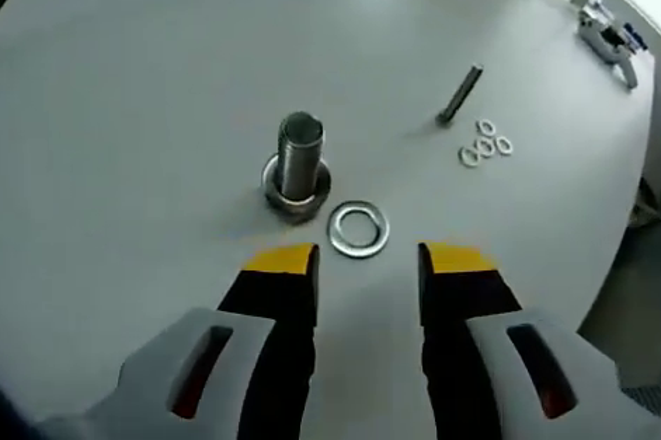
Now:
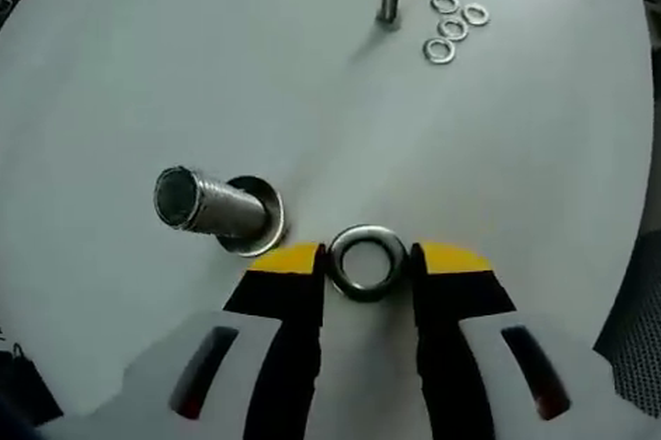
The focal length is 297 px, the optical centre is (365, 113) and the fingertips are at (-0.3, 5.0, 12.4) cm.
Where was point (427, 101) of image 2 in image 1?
[447, 185]
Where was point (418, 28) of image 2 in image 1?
[461, 136]
